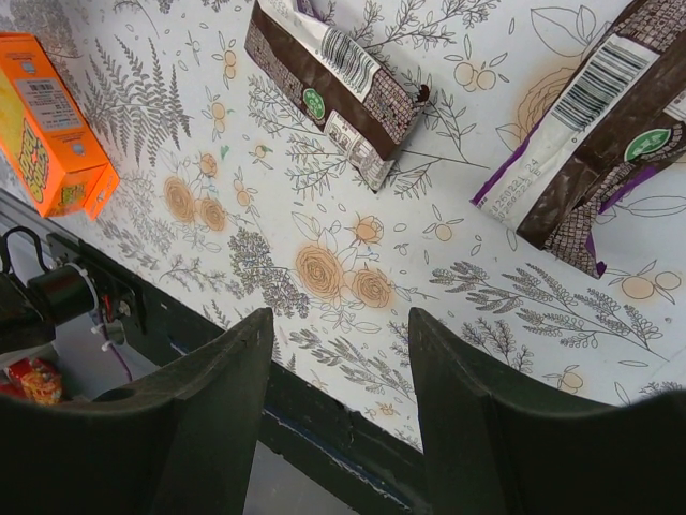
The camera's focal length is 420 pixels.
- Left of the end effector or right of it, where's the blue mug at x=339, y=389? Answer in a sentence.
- I don't see the blue mug anywhere in the frame.
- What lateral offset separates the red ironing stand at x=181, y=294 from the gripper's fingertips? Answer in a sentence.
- I can't answer that: there isn't a red ironing stand in the photo.
- Find a purple-and-brown packet and give the pixel.
- x=584, y=140
